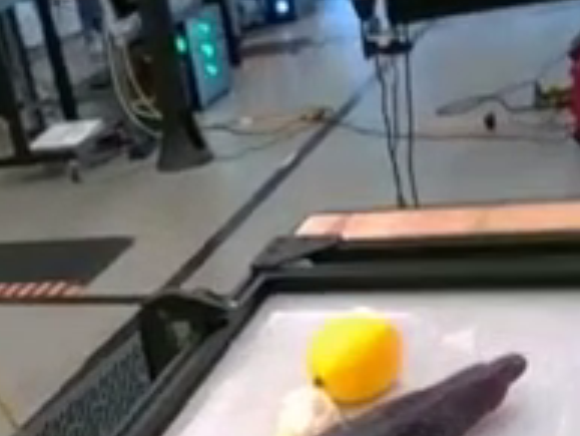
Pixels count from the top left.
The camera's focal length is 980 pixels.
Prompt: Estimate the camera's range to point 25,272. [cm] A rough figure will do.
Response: 350 centimeters

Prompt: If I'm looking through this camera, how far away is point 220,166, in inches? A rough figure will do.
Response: 167 inches

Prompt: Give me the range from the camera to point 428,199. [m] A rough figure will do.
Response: 3.26 meters

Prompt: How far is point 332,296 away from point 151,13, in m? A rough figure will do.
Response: 3.68 meters

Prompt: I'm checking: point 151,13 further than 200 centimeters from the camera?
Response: Yes

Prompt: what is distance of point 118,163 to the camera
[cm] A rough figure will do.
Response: 463 centimeters

